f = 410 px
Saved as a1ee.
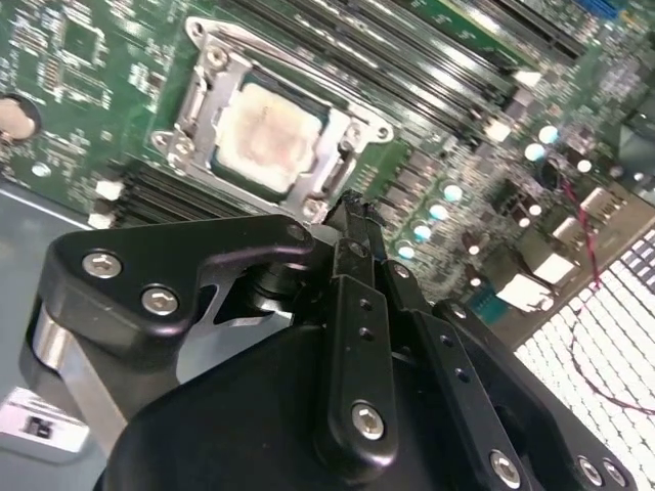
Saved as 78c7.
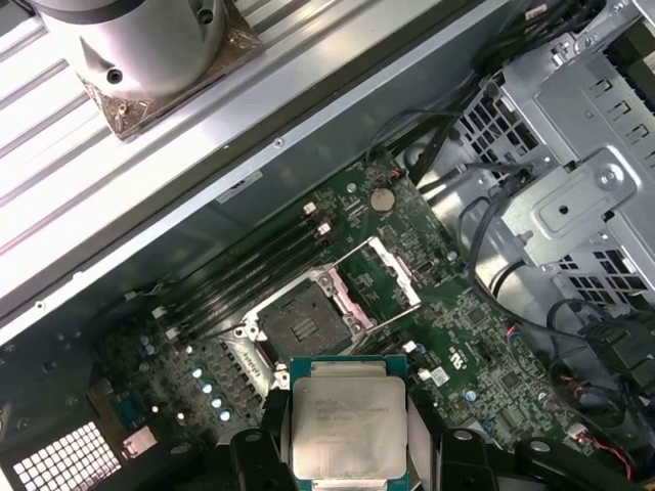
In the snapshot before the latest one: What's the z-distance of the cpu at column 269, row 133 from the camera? ~18.9 cm.
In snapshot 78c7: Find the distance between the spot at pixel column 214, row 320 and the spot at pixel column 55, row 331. ~11.2 cm.
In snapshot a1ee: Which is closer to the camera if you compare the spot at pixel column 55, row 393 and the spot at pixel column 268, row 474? The spot at pixel column 268, row 474.
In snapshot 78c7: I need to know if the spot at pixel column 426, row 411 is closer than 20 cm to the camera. Yes.
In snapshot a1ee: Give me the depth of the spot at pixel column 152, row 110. ~19.3 cm.
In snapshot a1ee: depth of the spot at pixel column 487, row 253 ~22.8 cm.
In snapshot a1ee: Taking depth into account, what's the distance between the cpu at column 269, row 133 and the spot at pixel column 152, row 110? ~5.8 cm.
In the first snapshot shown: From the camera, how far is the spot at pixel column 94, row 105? ~19.3 cm.
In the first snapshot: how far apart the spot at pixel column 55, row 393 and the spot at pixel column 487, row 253 ~20.9 cm.
